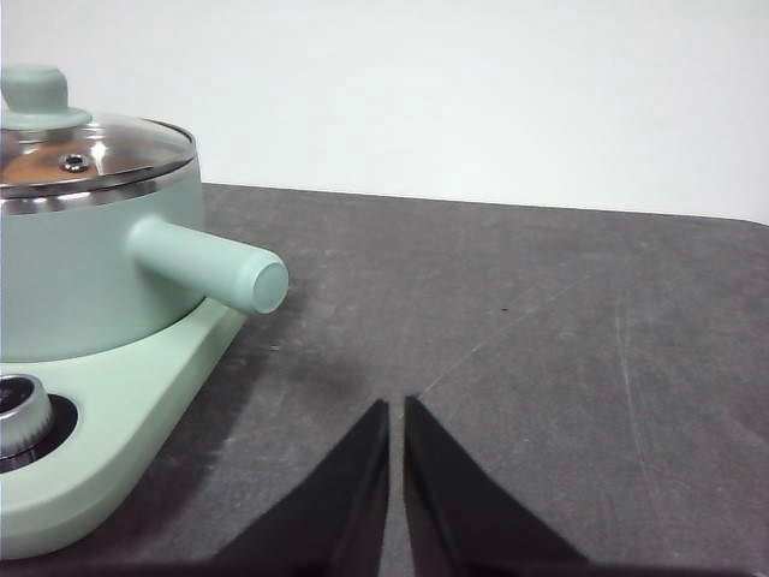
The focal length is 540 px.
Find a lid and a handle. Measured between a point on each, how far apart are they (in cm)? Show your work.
Lid: at (90, 152), depth ~ 27.5 cm
Handle: at (212, 263), depth ~ 25.2 cm
Offset in the image plane ~ 9.0 cm
Depth offset = 27.5 - 25.2 = 2.3 cm
Straight-line distance = sqrt(offset in the image plane**2 + depth offset**2) = sqrt(9.0**2 + 2.3**2) = 9.3 cm
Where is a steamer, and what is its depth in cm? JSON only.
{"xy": [72, 271], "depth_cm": 26.5}
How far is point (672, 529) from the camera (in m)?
0.274
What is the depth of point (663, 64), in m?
0.634
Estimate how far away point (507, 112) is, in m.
0.672
